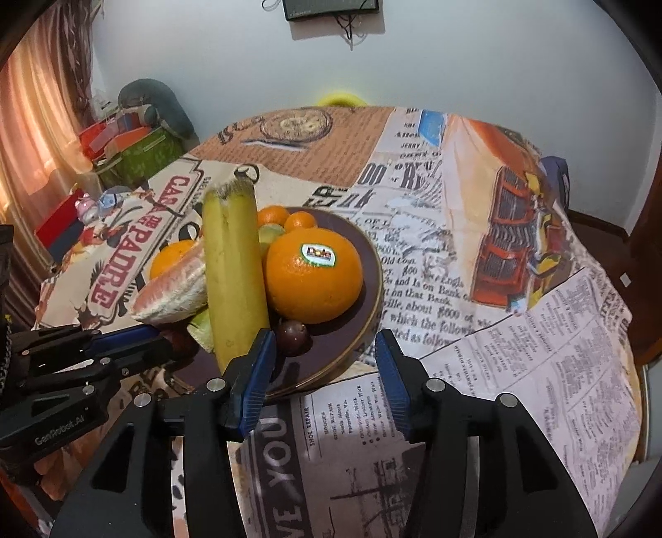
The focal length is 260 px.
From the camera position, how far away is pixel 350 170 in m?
0.34

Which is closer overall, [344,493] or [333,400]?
[344,493]

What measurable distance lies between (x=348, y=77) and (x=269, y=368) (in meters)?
1.23

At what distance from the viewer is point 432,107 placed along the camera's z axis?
906 millimetres

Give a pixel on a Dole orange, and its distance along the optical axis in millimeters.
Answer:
(315,282), 139 millimeters

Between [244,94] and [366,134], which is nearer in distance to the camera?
[366,134]

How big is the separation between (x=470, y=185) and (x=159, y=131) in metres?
1.56

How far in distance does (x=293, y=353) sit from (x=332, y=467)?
0.07 meters

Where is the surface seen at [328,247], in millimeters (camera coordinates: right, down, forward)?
(3, -16, 146)

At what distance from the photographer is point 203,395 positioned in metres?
0.07

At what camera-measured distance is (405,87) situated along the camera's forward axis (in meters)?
0.87

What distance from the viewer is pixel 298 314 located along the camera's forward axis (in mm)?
148

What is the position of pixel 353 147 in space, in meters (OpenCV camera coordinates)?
(0.048, -0.203, 0.374)

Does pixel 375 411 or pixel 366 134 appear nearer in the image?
pixel 375 411

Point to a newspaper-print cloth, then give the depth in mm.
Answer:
(476, 257), 184 mm

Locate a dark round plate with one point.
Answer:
(368, 265)

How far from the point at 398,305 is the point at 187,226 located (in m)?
0.25

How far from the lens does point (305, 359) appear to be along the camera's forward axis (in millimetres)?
149

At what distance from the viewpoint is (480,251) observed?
0.606ft

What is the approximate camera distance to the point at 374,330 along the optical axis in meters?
0.17

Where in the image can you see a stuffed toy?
(86, 209)
